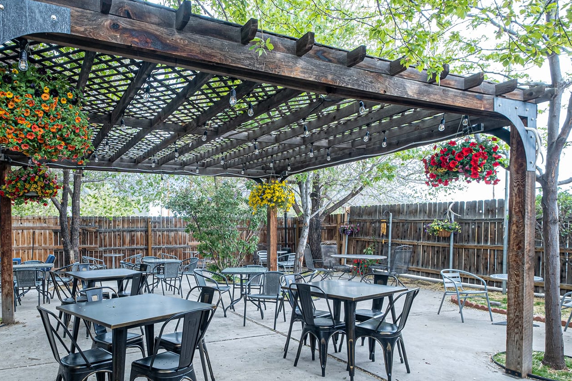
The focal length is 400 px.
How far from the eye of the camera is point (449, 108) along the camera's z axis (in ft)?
11.6

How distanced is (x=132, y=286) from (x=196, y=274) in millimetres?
916

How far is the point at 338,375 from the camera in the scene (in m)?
3.45

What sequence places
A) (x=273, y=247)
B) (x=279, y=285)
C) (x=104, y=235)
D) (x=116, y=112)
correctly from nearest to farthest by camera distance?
(x=116, y=112) → (x=279, y=285) → (x=273, y=247) → (x=104, y=235)

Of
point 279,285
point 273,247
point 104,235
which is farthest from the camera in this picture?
point 104,235

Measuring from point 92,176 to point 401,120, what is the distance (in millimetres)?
8263

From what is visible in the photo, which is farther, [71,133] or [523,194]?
[523,194]

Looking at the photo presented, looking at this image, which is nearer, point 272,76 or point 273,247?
point 272,76

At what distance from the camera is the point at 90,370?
2.29 metres

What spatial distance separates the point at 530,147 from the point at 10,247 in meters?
5.87

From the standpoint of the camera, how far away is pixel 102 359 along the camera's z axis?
2.41 metres

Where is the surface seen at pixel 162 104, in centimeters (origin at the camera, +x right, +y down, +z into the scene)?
(-125, -84, 400)

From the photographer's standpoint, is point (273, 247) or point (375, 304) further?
point (273, 247)

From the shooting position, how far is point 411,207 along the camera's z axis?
399 inches

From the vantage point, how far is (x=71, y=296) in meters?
5.15

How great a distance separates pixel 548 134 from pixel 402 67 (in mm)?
1971

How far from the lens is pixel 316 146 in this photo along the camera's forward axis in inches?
229

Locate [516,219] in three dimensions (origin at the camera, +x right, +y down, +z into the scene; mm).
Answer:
(1908, 275, 3760)

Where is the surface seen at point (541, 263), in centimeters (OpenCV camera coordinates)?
(444, 135, 784)

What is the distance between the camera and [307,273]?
602 cm

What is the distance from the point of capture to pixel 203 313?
2.51 metres

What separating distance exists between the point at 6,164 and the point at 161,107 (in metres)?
2.30

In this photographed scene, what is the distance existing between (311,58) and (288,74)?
0.76 ft
